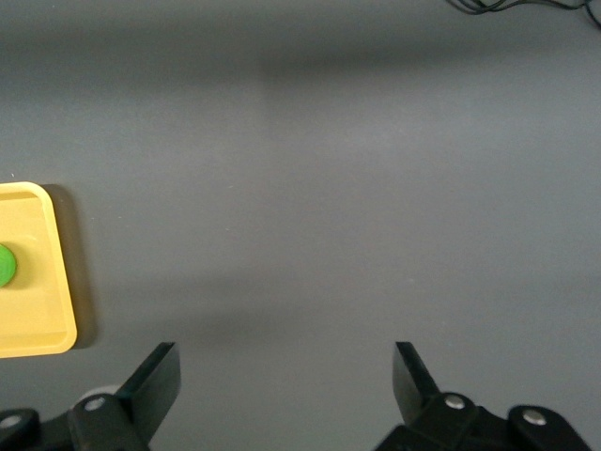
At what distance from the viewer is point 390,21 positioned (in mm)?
505

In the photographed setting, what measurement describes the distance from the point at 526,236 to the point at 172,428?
2.115ft

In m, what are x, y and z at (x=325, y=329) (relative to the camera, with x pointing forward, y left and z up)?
(0.571, -0.035, -0.161)

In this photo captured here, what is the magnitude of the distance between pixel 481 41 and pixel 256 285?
479mm

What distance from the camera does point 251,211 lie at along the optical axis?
54.7 centimetres

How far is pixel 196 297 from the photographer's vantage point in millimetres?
569

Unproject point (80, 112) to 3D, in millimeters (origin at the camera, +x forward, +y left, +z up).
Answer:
(533, 330, 170)

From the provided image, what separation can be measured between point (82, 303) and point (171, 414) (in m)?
0.233

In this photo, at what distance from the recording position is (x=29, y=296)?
57.3cm

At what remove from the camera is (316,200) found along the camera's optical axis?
0.542 m

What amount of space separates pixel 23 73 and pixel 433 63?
1.953ft

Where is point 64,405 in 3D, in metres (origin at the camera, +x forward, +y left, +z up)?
(0.601, 0.398, -0.298)

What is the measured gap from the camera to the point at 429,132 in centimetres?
52.5

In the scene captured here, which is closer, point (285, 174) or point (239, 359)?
point (285, 174)

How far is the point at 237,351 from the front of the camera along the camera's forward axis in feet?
1.902

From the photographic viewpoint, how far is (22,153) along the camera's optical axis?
54.4 centimetres

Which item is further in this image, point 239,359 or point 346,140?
point 239,359

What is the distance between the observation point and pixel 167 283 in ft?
1.859

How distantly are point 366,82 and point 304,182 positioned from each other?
168 millimetres

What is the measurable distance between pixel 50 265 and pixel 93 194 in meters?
0.136
